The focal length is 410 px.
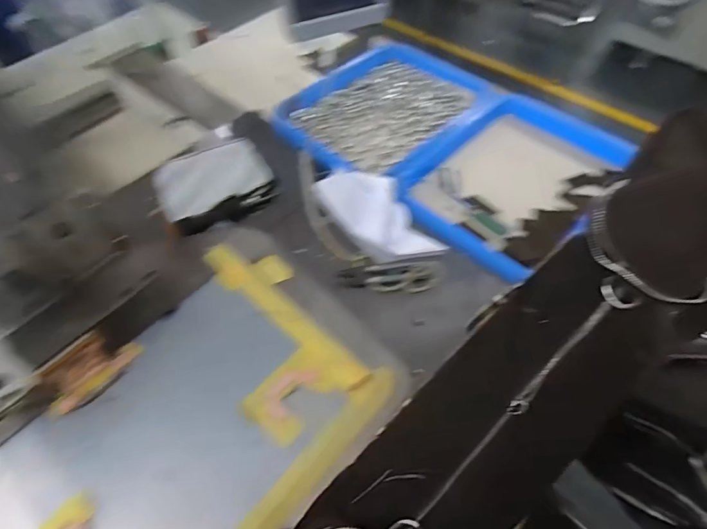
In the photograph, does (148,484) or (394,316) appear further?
(394,316)

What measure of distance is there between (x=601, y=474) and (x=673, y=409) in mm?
119

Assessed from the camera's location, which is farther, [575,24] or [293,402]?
[575,24]

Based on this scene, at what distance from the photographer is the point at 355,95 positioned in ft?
2.13

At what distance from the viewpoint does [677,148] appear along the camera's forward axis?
0.32m

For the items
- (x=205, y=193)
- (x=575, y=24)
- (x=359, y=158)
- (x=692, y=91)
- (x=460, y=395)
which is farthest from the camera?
(x=575, y=24)

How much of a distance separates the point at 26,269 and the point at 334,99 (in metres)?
0.47

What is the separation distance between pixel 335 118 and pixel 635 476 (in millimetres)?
603

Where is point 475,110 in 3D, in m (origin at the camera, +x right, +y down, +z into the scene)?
(0.181, -0.230, 0.615)

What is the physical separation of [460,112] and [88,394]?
582 mm

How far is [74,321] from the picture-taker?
385 millimetres

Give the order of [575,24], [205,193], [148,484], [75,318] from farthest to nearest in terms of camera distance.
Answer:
[575,24] > [205,193] > [75,318] > [148,484]

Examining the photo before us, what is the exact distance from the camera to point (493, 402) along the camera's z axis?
300 millimetres

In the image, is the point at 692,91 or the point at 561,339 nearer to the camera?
the point at 561,339

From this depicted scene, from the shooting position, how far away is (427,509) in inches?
10.75

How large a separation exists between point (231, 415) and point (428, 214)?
11.99 inches

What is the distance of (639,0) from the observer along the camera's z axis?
6.556 ft

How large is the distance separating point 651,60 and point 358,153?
6.592 ft

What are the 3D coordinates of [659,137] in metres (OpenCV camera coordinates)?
(0.235, -0.098, 0.317)

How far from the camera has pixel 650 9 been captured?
6.537 ft

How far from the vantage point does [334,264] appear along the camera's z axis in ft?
1.51

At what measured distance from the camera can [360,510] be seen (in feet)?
0.87

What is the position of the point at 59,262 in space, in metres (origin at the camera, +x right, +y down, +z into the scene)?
(-0.266, -0.002, 0.375)
